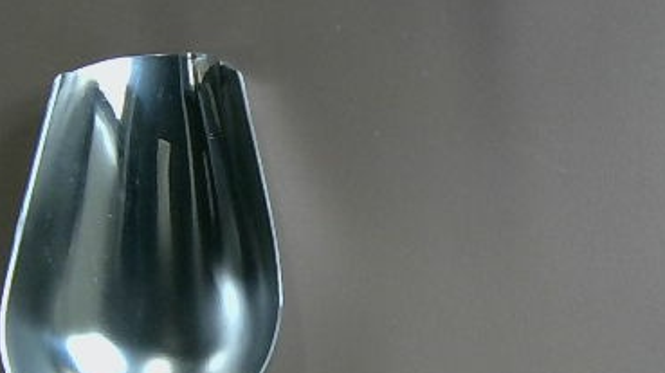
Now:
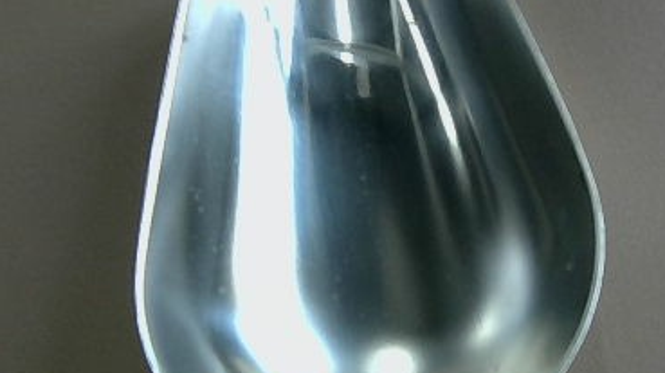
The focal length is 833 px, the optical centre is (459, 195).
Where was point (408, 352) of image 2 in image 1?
[168, 362]
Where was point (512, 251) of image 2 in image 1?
[240, 312]
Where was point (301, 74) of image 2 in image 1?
[124, 163]
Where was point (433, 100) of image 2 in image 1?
[208, 202]
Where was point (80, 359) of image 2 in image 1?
out of view
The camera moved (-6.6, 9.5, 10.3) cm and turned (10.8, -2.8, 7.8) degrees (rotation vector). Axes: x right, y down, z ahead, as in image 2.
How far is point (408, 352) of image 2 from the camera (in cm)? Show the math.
Match in image 1: (168, 362)
Lens distortion: small
With the camera's turn undone = (168, 362) rotated by (-10.8, 2.8, -7.8) degrees = (234, 567)
Disparity in y = 567 − 352 = 215 px
Pixels from centre = 567 − 195 = 372 px
Depth = (focal length × move down − pixels from centre × move ahead) / disparity = (833 × 9.5 − 372 × 10.3) / 215 = (7913.5 − 3831.6) / 215 = 4081.9 / 215 = 19.0 cm
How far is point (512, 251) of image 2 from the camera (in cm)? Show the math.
Match in image 1: (240, 312)
Lens distortion: small
With the camera's turn undone = (240, 312) rotated by (-10.8, 2.8, -7.8) degrees = (303, 503)
Disparity in y = 503 − 251 = 252 px
Pixels from centre = 503 − 195 = 308 px
Depth = (focal length × move down − pixels from centre × move ahead) / disparity = (833 × 9.5 − 308 × 10.3) / 252 = (7913.5 − 3172.4) / 252 = 4741.1 / 252 = 18.8 cm
